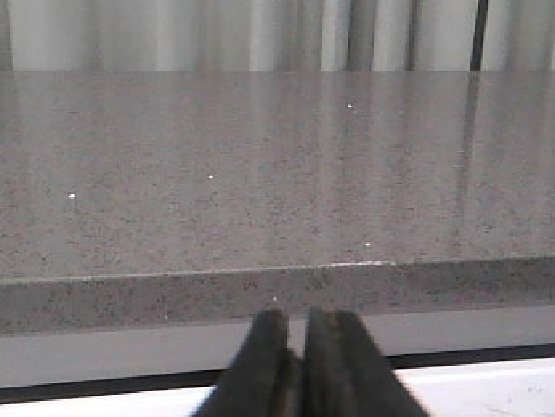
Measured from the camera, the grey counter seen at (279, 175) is 73.6 cm away.
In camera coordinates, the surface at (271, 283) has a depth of 56.4 cm.
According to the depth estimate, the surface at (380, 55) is 116.5 cm from the camera.
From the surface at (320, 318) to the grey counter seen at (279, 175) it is 61.8 cm.
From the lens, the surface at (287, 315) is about 57.8 cm away.
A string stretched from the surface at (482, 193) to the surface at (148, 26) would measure 59.1 cm.
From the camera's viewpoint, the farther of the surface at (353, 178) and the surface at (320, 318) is the surface at (353, 178).
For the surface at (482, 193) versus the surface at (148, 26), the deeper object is the surface at (148, 26).
